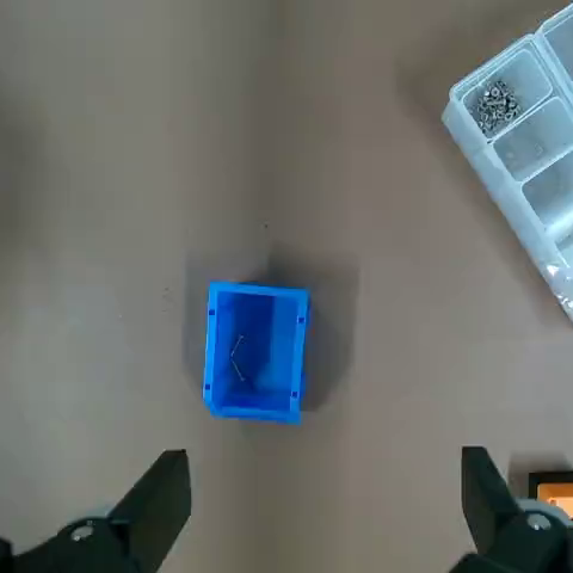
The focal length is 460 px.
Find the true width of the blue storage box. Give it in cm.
11.0

